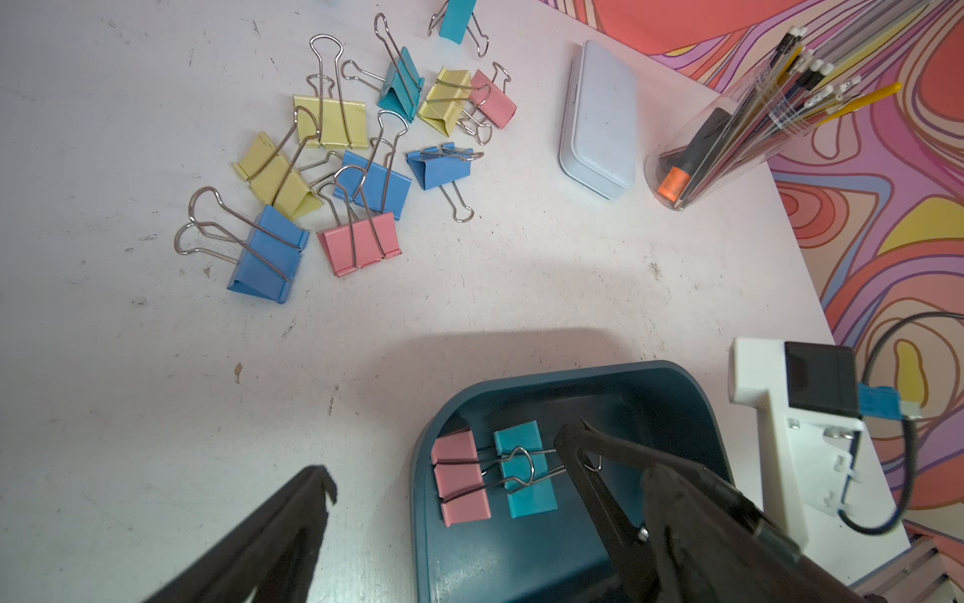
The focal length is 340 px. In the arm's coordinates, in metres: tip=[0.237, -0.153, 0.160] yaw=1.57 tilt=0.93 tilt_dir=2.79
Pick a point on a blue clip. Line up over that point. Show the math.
Blue clip: at (269, 258)
Going straight down, the gripper lands at: (409, 468)
Error right in the picture ≈ -0.088 m
Error up in the picture ≈ 0.113 m
Picture right, in the arm's axes = (cos(yaw), sin(yaw)) = (cos(1.57), sin(1.57)) = (0.001, 1.000)
Picture up, in the arm's axes = (-sin(yaw), cos(yaw)) = (-1.000, 0.001)
Move = error right × picture right + error up × picture up = -0.088 × (0.001, 1.000) + 0.113 × (-1.000, 0.001) = (-0.113, -0.088) m
Goal = tip + move = (0.237, -0.153) + (-0.113, -0.088) = (0.124, -0.241) m
Distance to move = √((-0.113)² + (-0.088)²) = 0.143 m
Lined up before moving (within 0.02 m)? 0.143 ≥ 0.02, so no
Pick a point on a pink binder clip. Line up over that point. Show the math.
Pink binder clip: at (356, 245)
Going straight down, the gripper lands at: (409, 468)
Error right in the picture ≈ -0.038 m
Error up in the picture ≈ 0.136 m
Picture right, in the arm's axes = (cos(yaw), sin(yaw)) = (cos(1.57), sin(1.57)) = (0.001, 1.000)
Picture up, in the arm's axes = (-sin(yaw), cos(yaw)) = (-1.000, 0.001)
Move = error right × picture right + error up × picture up = -0.038 × (0.001, 1.000) + 0.136 × (-1.000, 0.001) = (-0.136, -0.038) m
Goal = tip + move = (0.237, -0.153) + (-0.136, -0.038) = (0.101, -0.191) m
Distance to move = √((-0.136)² + (-0.038)²) = 0.141 m
Lined up before moving (within 0.02 m)? 0.141 ≥ 0.02, so no
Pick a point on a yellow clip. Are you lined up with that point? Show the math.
Yellow clip: at (443, 105)
Going straight down, the gripper lands at: (409, 468)
Error right in the picture ≈ 0.016 m
Error up in the picture ≈ 0.275 m
Picture right, in the arm's axes = (cos(yaw), sin(yaw)) = (cos(1.57), sin(1.57)) = (0.001, 1.000)
Picture up, in the arm's axes = (-sin(yaw), cos(yaw)) = (-1.000, 0.001)
Move = error right × picture right + error up × picture up = 0.016 × (0.001, 1.000) + 0.275 × (-1.000, 0.001) = (-0.275, 0.016) m
Goal = tip + move = (0.237, -0.153) + (-0.275, 0.016) = (-0.038, -0.137) m
Distance to move = √((-0.275)² + 0.016²) = 0.275 m
Lined up (within 0.02 m)? 0.275 ≥ 0.02, so no
